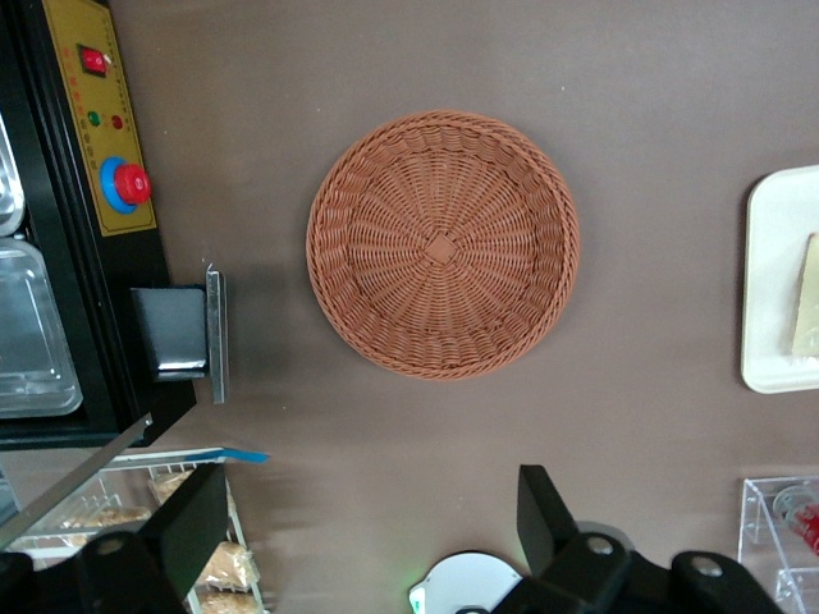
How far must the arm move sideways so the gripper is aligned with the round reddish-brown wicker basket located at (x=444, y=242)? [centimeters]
5.1 cm to the right, roughly.
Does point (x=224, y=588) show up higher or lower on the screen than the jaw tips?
Point (x=224, y=588) is lower in the shot.
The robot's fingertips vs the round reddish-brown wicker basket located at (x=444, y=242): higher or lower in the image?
In the image, the robot's fingertips appear lower than the round reddish-brown wicker basket located at (x=444, y=242).
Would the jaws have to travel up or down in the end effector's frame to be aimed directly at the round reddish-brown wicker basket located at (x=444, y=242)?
For pointing at the round reddish-brown wicker basket located at (x=444, y=242), the required vertical shift in the end effector's frame is up.
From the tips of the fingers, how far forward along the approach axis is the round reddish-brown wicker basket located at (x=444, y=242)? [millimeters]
The round reddish-brown wicker basket located at (x=444, y=242): 424 mm.
